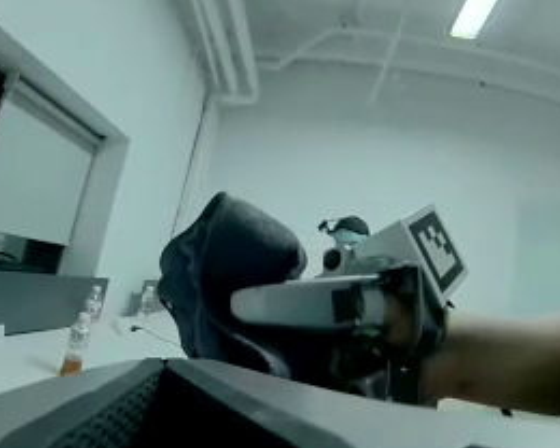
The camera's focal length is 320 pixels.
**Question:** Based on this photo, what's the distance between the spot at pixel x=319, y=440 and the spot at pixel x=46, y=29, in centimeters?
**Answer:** Roughly 129.4 centimeters.

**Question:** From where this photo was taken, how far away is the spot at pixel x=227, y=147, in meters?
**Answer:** I'd say 2.814 meters.

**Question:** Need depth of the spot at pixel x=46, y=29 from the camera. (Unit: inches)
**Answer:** 31.8 inches.

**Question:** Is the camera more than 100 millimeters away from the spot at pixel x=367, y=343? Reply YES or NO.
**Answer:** YES

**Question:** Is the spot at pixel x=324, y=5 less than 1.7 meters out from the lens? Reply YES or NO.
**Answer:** NO

